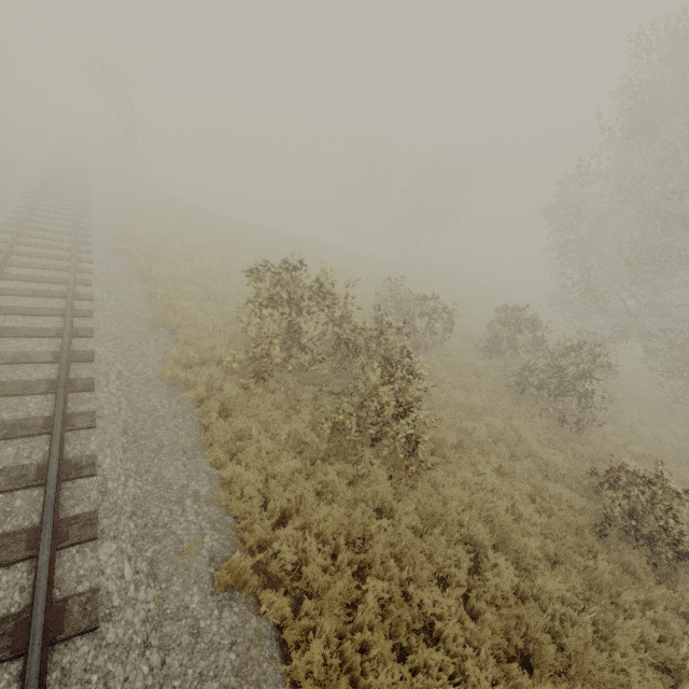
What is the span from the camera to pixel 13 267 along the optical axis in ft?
31.8

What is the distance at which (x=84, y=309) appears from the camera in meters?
8.75

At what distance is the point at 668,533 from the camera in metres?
6.69

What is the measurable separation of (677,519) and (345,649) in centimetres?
699

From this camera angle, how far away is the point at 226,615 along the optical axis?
13.6 ft

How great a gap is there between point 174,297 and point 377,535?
10.2 metres

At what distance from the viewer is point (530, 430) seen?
1069cm

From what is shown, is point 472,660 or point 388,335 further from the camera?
point 388,335

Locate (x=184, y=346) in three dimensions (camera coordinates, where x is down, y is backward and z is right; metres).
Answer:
(0.04, -9.57, -4.44)

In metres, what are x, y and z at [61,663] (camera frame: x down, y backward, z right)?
(3.03, -3.27, -2.69)

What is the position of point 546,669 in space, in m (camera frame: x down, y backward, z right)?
(4.54, -4.82, 2.82)

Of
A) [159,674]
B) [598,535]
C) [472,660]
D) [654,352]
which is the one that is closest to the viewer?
[159,674]

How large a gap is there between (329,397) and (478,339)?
12208 mm

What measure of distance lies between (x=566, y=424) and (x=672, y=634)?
714 cm

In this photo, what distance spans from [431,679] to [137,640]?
3509 mm

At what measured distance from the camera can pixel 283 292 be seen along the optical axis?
8.30 metres

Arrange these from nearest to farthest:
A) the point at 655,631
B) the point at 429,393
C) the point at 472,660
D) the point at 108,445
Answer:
the point at 472,660 < the point at 108,445 < the point at 655,631 < the point at 429,393

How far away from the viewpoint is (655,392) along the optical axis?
18844 millimetres

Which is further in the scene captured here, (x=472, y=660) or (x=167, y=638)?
(x=472, y=660)

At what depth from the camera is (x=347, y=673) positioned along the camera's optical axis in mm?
4391

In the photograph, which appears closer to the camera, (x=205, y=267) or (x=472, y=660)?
(x=472, y=660)
